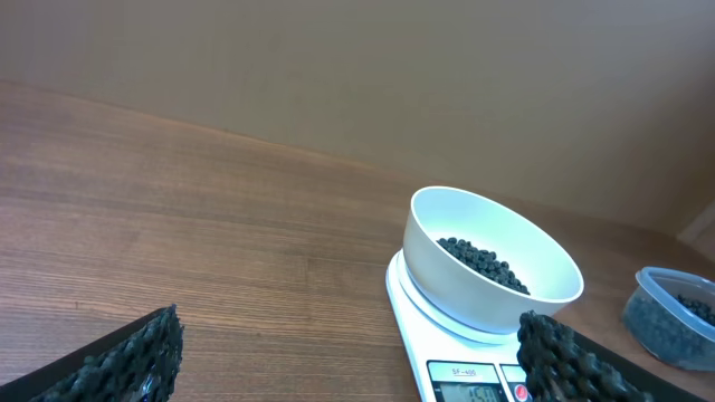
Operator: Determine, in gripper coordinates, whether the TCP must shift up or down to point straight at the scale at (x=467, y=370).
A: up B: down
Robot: B: down
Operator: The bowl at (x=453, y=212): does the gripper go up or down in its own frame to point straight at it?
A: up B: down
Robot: B: down
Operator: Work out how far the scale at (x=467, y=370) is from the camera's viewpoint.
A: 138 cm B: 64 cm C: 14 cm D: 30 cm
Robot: D: 30 cm
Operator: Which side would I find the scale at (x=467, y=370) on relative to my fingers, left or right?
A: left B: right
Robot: B: right
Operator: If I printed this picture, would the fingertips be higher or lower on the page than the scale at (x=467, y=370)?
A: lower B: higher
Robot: B: higher
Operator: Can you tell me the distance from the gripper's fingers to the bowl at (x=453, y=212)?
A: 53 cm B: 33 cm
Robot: B: 33 cm
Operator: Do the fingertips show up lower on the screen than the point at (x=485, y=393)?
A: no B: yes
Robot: A: no
